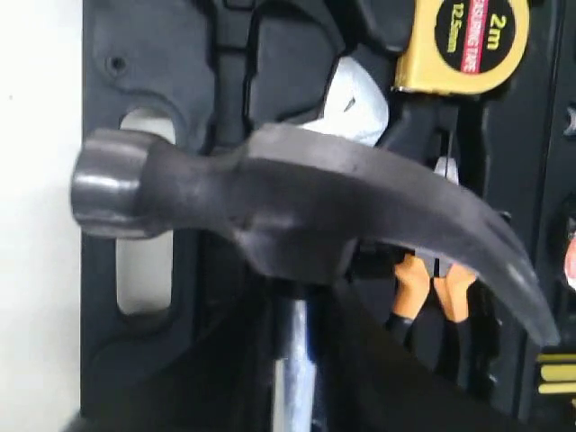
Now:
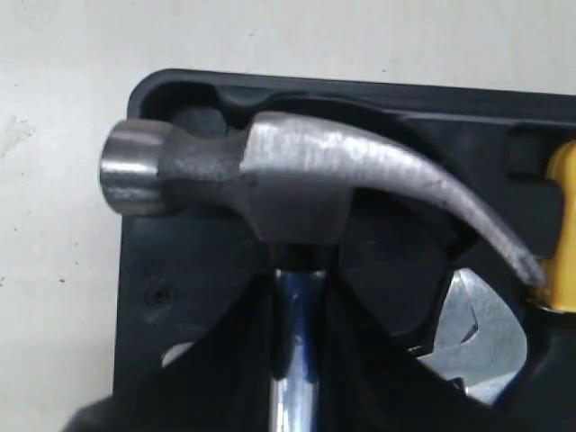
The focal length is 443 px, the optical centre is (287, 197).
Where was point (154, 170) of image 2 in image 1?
moved
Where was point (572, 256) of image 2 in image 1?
[420, 45]
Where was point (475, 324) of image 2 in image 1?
[353, 98]
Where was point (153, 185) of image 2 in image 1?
moved
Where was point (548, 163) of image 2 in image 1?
out of view
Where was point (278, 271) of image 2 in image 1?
moved
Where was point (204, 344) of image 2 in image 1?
on the gripper
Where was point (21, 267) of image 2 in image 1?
out of view
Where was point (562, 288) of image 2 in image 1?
[413, 70]
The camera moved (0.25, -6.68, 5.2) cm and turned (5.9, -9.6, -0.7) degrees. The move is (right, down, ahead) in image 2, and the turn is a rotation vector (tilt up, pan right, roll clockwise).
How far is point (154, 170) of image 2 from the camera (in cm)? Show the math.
Match in image 1: it moved, so can't triangulate
Estimated depth ~ 8.8 cm
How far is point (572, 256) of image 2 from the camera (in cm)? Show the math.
Match in image 1: (420, 45)
Lens distortion: small
With the camera's turn undone = (420, 45) rotated by (-5.9, 9.6, 0.7) degrees = (502, 88)
Shift in y = 88 - 256 = -168 px
Pixels from centre = 88 - 197 = -109 px
Depth = (focal length * move down - pixels from centre * move ahead) / shift = (443 * (-6.68) - (-109) * 5.2) / (-168) = (-2959.24 - (-566.8)) / (-168) = -2392.44 / (-168) = 14.2 cm
